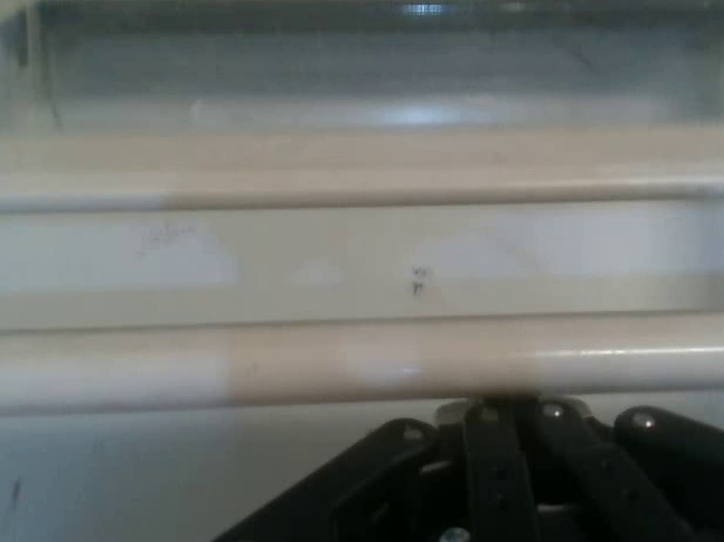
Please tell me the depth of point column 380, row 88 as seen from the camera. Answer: roughly 0.356 meters
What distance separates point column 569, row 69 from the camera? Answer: roughly 0.363 meters
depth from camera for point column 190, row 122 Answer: roughly 0.353 meters
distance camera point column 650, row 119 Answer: roughly 0.356 meters
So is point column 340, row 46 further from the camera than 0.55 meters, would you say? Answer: no
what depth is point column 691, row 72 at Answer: roughly 0.367 meters
